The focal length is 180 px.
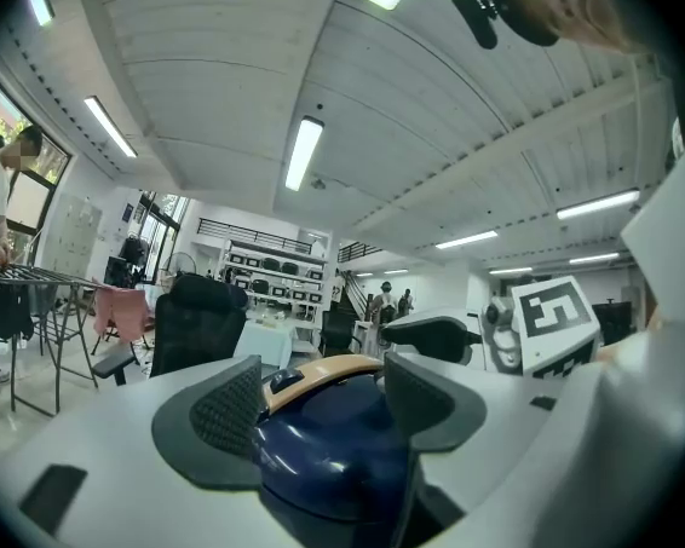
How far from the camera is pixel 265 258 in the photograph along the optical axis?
2.951 metres

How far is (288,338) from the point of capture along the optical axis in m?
2.059

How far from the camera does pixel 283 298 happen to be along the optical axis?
121.07 inches

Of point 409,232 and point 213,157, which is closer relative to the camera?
point 213,157

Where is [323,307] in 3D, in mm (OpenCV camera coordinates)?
(-357, 654, 3465)

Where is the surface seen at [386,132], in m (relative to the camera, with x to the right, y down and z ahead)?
(0.484, -1.465, 1.593)

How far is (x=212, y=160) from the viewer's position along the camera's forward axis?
2.041 meters

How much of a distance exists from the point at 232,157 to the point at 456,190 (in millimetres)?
3196

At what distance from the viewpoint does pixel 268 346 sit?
2011 mm

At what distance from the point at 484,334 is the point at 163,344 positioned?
1.270 m

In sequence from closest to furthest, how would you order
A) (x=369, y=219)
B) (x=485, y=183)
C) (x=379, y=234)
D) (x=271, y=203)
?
(x=485, y=183), (x=271, y=203), (x=369, y=219), (x=379, y=234)

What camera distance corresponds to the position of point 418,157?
1.865 m

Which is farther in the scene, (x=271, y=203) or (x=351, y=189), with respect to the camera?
(x=271, y=203)

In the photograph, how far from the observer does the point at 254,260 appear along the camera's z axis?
9.447 feet

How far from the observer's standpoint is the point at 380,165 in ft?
6.886

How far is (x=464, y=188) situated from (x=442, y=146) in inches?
32.65

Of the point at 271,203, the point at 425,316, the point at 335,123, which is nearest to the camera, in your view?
the point at 425,316

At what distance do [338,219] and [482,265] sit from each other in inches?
163.21

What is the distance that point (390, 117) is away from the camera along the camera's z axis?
55.45 inches

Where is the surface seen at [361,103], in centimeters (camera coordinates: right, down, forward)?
(20.1, -155.1, 129.1)

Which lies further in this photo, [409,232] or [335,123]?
[409,232]

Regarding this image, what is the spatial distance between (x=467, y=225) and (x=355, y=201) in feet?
7.203

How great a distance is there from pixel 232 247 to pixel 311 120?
8.552 ft
